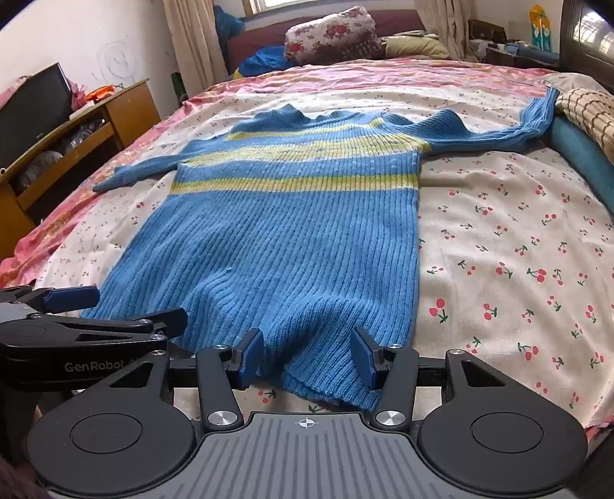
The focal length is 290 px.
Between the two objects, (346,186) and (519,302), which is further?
(346,186)

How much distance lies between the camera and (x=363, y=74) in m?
0.713

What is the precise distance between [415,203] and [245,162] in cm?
22.5

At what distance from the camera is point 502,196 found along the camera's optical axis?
25.4 centimetres

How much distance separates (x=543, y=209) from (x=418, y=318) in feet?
0.666

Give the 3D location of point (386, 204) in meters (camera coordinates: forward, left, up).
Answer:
(0.263, -0.075, 0.058)

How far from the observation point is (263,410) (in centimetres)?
15.8

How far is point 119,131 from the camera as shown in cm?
113.3

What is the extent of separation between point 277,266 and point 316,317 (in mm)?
74

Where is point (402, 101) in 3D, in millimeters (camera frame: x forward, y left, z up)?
(516, -202, 350)

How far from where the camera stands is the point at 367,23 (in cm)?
124.6

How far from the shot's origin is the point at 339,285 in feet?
0.687

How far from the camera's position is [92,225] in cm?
40.2

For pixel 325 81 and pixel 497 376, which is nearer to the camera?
pixel 497 376

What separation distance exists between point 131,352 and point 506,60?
1.944 metres

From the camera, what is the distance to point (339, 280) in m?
0.213

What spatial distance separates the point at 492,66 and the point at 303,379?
1366 mm

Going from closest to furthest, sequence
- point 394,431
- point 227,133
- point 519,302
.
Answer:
1. point 394,431
2. point 519,302
3. point 227,133

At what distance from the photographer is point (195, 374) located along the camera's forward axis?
3.20 inches

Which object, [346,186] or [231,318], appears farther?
[346,186]

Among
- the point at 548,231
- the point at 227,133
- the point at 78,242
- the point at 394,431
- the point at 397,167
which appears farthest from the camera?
the point at 227,133

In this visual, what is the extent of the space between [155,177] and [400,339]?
47.8 cm

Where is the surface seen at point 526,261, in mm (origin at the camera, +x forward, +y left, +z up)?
(192, -186, 3)
